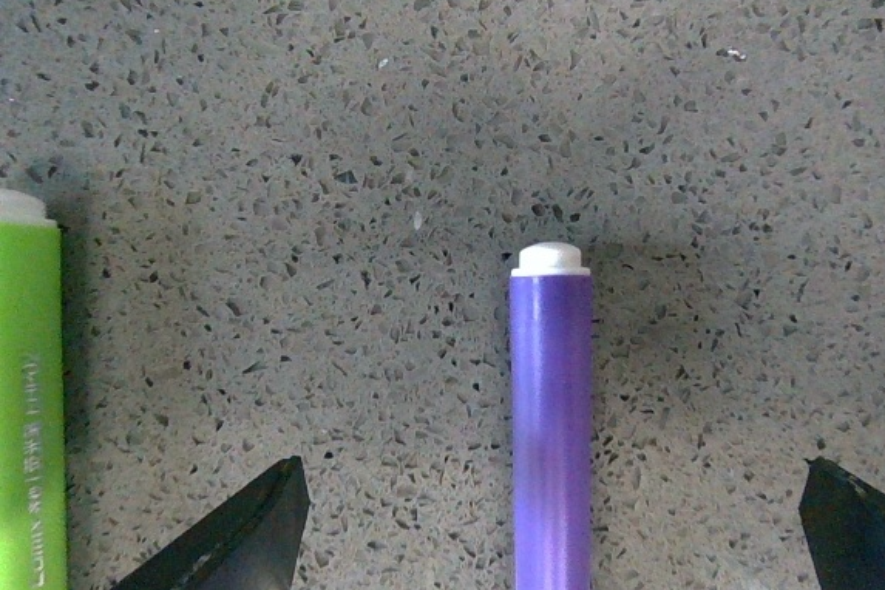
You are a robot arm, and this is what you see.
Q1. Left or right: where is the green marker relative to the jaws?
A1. Left.

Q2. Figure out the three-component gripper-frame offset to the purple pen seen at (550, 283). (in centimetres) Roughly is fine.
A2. 0 cm to the right, 2 cm up and 3 cm forward.

